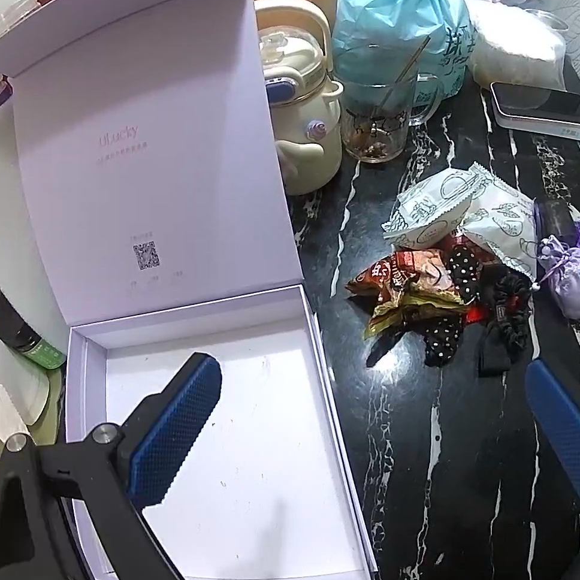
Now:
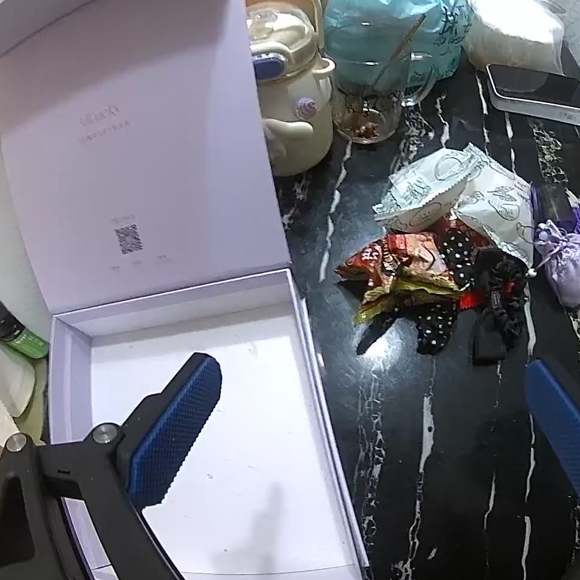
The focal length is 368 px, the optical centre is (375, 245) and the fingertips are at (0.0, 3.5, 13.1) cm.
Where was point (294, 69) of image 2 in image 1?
[305, 92]
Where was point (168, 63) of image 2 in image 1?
[184, 87]
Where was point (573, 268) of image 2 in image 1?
[575, 281]
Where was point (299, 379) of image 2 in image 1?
[310, 389]
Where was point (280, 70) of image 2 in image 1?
[292, 93]
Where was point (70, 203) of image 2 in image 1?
[88, 220]
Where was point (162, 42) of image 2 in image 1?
[177, 68]
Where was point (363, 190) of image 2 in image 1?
[372, 208]
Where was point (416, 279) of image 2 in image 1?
[423, 294]
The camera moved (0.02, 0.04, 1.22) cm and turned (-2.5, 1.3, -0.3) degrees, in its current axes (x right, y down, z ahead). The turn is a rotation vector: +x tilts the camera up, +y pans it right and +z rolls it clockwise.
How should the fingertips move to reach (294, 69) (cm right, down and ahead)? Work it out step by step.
Match in image 1: (305, 92)
Lens distortion: too large to triangulate
Depth ≈ 26.4 cm
Right of the camera ≈ -6.4 cm
Down from the camera ≈ -14.0 cm
Offset = (right, down, depth) - fingertips = (-6.4, -14.0, 26.4) - (0.0, 3.5, 13.1) = (-6.4, -17.5, 13.3) cm
Between the fingers? no
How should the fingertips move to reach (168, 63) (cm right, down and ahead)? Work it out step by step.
Match in image 1: (184, 87)
Lens distortion: too large to triangulate
Depth ≈ 19.6 cm
Right of the camera ≈ -13.9 cm
Down from the camera ≈ -12.3 cm
Offset = (right, down, depth) - fingertips = (-13.9, -12.3, 19.6) - (0.0, 3.5, 13.1) = (-13.9, -15.8, 6.5) cm
Between the fingers? no
